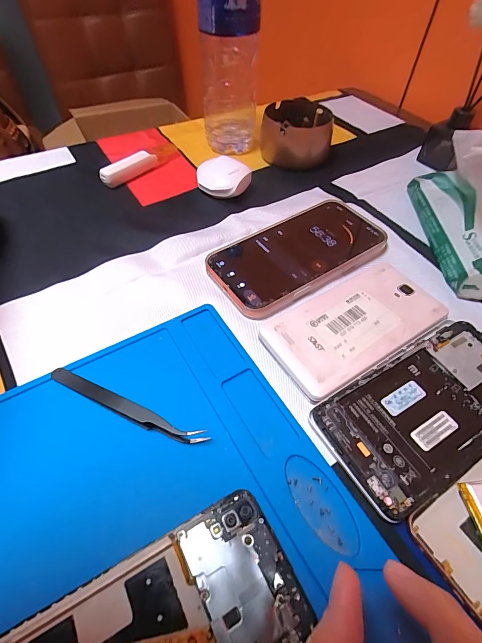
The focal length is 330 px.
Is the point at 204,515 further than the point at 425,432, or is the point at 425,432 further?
the point at 425,432

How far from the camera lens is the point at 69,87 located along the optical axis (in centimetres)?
106.1

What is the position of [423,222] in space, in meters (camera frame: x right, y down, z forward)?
(0.188, -0.102, 0.343)

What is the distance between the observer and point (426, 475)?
19.2cm

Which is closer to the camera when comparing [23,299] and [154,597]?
[154,597]

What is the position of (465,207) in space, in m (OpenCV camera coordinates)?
(0.217, -0.111, 0.323)

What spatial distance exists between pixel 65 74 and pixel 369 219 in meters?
1.186

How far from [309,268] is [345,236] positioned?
0.058 metres

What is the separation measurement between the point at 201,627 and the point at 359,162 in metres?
0.465

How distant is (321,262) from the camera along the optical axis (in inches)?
11.72

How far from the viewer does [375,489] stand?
186mm

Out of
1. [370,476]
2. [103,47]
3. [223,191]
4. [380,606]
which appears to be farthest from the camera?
[103,47]

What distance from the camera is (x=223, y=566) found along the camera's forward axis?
0.548 feet

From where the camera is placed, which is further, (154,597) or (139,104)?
(139,104)

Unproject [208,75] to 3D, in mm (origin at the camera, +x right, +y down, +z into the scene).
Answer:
(-38, -283, 384)

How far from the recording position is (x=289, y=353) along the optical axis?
24.0cm

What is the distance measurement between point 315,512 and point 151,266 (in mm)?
232

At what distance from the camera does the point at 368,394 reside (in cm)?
22.3

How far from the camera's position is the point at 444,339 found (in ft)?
0.814

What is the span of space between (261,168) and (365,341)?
28.2cm

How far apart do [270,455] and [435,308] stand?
0.575 ft

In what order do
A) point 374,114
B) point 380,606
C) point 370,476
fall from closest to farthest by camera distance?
1. point 380,606
2. point 370,476
3. point 374,114

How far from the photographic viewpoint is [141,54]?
103.3 centimetres
